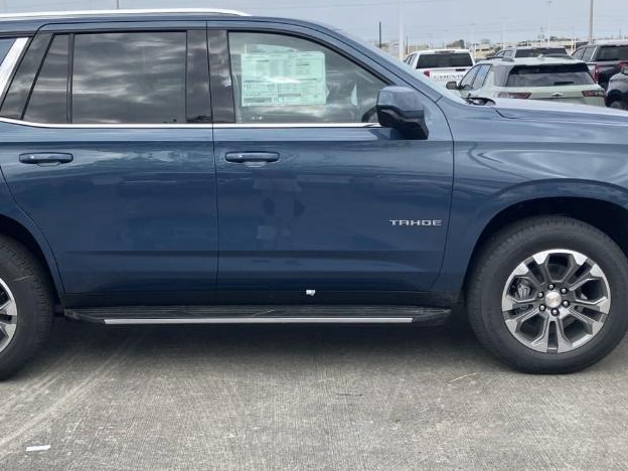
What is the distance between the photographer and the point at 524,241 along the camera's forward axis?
16.0 ft

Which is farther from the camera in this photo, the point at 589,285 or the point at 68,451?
the point at 589,285

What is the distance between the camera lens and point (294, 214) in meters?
4.76

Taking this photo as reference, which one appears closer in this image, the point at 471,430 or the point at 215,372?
the point at 471,430

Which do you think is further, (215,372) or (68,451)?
(215,372)

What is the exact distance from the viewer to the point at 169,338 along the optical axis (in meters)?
5.74

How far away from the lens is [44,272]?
490 centimetres

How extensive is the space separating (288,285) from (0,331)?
5.02ft

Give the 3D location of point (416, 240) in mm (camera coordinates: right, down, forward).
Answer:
(515, 23, 4838)

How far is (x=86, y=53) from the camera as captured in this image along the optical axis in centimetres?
488

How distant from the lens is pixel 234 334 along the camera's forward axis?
19.1 ft

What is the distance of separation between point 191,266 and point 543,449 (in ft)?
6.27

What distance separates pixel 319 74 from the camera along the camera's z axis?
193 inches

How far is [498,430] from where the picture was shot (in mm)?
4324

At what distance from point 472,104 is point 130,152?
182 centimetres

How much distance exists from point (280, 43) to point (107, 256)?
1417mm

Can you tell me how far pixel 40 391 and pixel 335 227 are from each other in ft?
5.72

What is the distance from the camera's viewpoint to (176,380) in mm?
4963

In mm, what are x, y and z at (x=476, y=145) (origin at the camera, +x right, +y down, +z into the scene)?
(812, -451, 4821)

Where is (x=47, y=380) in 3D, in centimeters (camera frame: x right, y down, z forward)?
(-143, 78, 496)

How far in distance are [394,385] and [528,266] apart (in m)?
0.92
